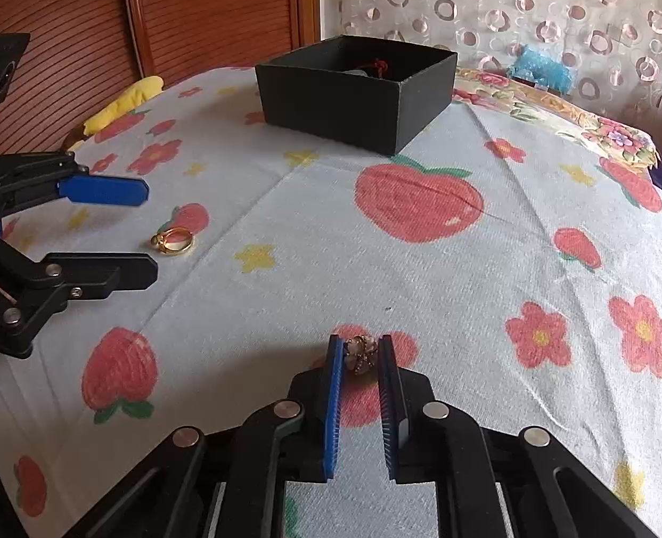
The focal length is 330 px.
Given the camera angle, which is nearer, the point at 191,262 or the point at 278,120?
the point at 191,262

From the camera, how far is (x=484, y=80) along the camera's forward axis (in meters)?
1.036

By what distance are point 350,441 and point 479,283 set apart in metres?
0.094

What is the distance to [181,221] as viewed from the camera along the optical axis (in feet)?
0.625

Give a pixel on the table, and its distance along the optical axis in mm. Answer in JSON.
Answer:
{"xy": [549, 205], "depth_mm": 179}

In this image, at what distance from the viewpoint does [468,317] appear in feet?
0.445

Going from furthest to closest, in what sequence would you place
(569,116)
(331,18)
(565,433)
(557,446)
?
1. (331,18)
2. (569,116)
3. (565,433)
4. (557,446)

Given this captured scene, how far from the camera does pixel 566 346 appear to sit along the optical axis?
0.119m

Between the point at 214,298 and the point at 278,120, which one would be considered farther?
the point at 278,120

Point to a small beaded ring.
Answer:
(360, 353)

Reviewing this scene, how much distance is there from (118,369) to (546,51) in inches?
85.44

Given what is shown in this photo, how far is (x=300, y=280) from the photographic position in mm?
155

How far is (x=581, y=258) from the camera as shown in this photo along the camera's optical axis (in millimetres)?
150

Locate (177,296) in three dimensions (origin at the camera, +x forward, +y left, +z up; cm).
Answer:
(15.4, 7.8, -1.4)

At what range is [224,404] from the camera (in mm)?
119

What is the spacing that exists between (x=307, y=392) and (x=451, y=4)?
2147 mm

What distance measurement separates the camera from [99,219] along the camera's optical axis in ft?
0.667

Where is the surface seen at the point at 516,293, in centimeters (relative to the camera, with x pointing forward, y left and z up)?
(14.1, -8.9, -1.2)

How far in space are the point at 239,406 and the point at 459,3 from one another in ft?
7.048
